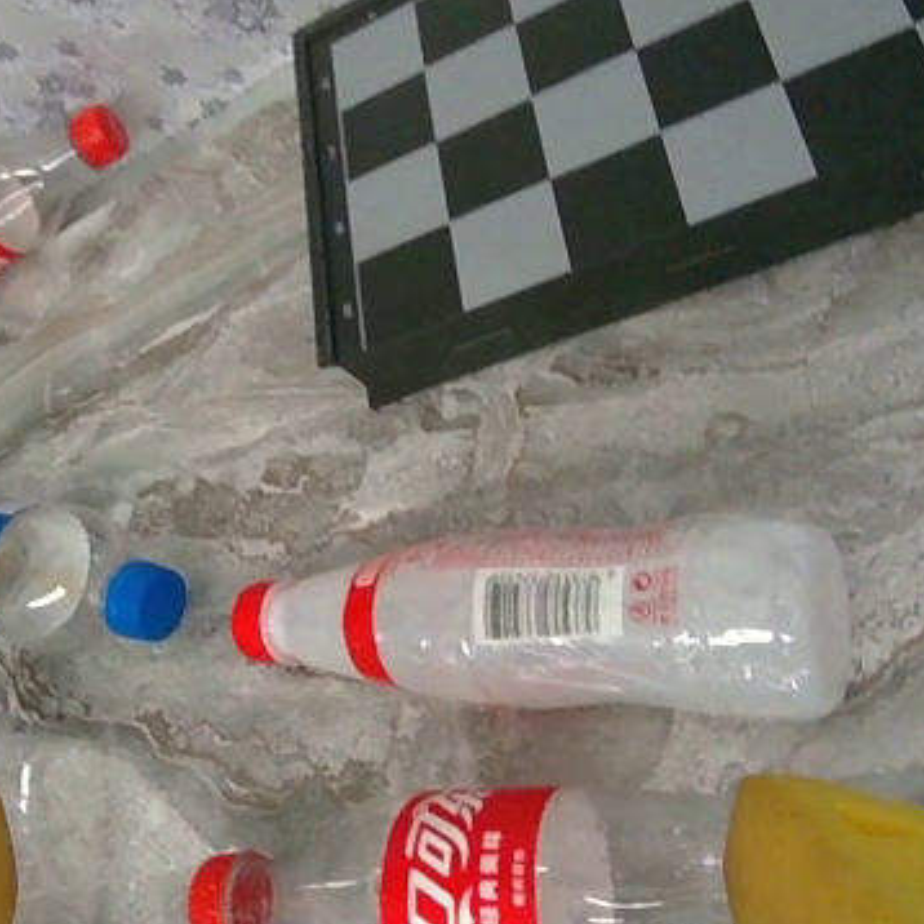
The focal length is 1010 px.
Out of the plastic bottle located at (703, 615) and the red cap located at (233, 889), the one positioned closer to the gripper's fingertips is the plastic bottle.
Left/right direction to push the red cap located at (233, 889) to the checkerboard located at (749, 47): right.
The way the checkerboard located at (749, 47) must go, vertically in the frame, to land at the red cap located at (233, 889) is down.
